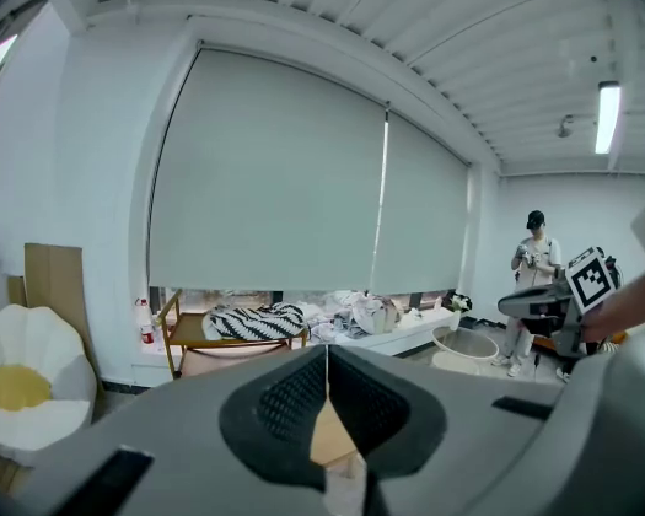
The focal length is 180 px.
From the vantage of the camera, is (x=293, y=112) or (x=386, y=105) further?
(x=386, y=105)

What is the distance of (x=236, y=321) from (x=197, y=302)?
695 millimetres

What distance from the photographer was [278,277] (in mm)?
1318

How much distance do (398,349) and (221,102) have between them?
8.573ft

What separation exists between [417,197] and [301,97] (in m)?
1.457

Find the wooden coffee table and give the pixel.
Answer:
(331,434)

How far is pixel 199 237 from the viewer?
1.069 metres

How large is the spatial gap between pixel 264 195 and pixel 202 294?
2.808 feet

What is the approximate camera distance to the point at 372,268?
166.5 cm

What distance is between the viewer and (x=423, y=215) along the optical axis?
1.862 m

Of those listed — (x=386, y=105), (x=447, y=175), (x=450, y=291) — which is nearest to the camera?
(x=386, y=105)

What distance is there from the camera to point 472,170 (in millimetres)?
2186

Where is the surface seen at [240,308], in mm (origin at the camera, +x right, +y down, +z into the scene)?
(-452, 281, 956)

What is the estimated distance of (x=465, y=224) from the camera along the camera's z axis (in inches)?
90.68

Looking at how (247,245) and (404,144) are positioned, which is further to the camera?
(404,144)

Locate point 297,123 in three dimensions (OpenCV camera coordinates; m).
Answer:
(-0.188, -1.006, 1.199)

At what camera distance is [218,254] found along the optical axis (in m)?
1.131

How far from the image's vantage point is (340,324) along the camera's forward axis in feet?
5.211
